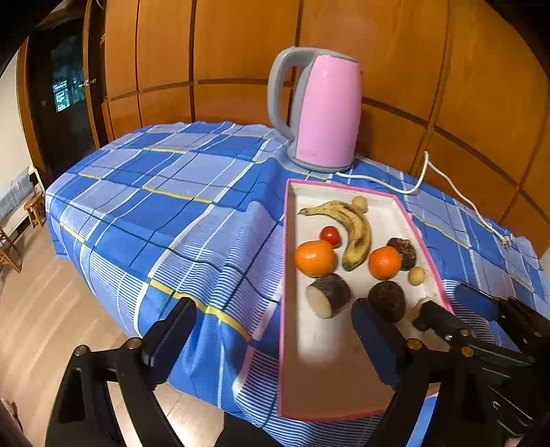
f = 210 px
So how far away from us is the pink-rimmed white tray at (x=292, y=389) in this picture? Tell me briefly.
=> About 5.5 inches.
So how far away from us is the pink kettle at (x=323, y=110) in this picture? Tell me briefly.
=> About 12.4 inches.
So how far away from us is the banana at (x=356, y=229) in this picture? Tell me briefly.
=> About 9.7 inches.
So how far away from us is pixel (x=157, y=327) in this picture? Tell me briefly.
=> About 3.1 inches.
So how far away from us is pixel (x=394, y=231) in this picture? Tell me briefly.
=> About 11.3 inches.
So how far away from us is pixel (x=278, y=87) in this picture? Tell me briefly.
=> About 11.4 inches.
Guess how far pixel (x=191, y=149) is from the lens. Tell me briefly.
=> 18.0 inches, roughly.
